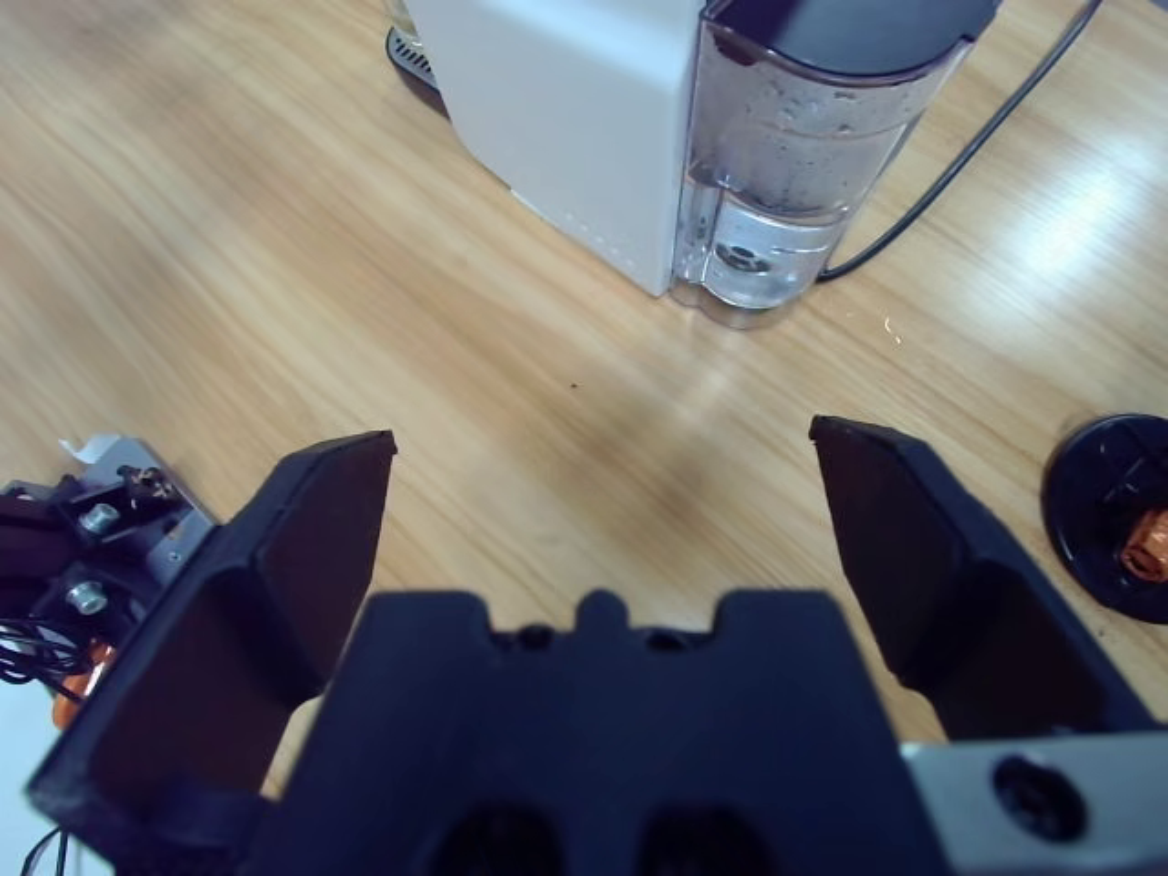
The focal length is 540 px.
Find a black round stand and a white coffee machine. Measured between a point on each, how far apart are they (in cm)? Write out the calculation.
Black round stand: at (1115, 515), depth ≈ 27.2 cm
White coffee machine: at (564, 108), depth ≈ 24.3 cm
Difference in the image plane ≈ 33.6 cm
Depth difference = 27.2 - 24.3 = 2.9 cm
Straight-line distance = sqrt(difference in the image plane^2 + depth difference^2) = sqrt(33.6^2 + 2.9^2) = 33.7 cm
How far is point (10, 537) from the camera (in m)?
0.239
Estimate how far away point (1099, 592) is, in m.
0.270
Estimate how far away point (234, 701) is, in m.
0.073
